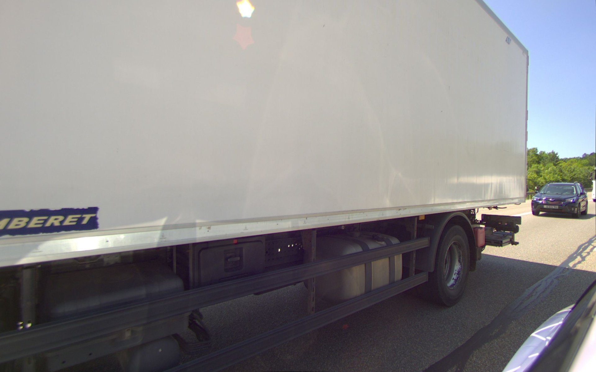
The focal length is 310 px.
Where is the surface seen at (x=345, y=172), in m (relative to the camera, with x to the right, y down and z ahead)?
(0.40, -0.08, 2.35)

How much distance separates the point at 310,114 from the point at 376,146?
889mm

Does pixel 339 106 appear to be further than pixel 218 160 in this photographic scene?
Yes

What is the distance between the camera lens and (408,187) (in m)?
3.00

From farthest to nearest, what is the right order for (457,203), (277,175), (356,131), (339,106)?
(457,203) → (356,131) → (339,106) → (277,175)

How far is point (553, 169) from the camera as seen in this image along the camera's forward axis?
72.0 meters

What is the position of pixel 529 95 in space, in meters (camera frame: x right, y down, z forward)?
(4.37, -1.56, 5.72)

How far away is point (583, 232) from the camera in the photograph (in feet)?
32.1

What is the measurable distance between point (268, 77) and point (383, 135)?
1.43 metres

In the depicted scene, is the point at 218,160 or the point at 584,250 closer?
the point at 218,160

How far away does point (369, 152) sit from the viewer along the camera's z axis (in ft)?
8.59

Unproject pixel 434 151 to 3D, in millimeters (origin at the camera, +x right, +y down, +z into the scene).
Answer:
(1515, -318, 3323)

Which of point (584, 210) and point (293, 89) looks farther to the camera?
point (584, 210)

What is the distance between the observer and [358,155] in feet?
8.32

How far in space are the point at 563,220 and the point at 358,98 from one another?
15672mm

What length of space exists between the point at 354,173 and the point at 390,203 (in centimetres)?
54

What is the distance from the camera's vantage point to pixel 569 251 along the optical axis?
703 centimetres

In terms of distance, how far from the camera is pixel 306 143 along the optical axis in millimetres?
2147

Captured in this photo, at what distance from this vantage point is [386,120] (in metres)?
2.77

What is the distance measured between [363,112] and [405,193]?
0.92 metres

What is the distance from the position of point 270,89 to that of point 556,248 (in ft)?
28.6

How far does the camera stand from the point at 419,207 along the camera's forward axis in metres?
3.14

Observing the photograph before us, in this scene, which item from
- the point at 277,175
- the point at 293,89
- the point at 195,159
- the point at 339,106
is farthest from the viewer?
the point at 339,106
